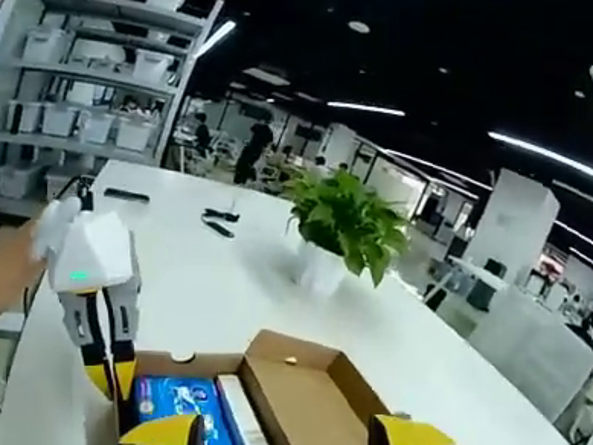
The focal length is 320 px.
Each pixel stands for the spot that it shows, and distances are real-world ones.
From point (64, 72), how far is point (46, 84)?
4.497 feet

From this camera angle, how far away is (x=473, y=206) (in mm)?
5007

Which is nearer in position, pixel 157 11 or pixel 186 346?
pixel 186 346

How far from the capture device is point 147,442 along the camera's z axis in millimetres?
69

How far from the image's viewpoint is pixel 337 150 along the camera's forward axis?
5580 mm

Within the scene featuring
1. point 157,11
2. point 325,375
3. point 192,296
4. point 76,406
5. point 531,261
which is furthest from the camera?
point 531,261

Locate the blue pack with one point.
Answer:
(171,407)

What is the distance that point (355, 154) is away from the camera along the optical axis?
5.619m

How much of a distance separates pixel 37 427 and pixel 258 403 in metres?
0.259

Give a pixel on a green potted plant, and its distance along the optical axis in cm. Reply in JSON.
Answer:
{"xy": [349, 223], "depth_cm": 77.2}

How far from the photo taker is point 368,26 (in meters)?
2.811

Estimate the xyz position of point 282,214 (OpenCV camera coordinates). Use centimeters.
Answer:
(-6.8, -4.2, 162.1)

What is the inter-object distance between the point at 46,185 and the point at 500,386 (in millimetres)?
3364

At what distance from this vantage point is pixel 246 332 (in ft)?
1.827

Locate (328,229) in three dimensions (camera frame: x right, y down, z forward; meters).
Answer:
(0.078, 0.016, 0.779)

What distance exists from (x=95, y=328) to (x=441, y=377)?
2.387 ft

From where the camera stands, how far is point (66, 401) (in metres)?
0.258

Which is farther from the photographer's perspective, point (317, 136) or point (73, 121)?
point (317, 136)

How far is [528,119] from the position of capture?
104.58 inches
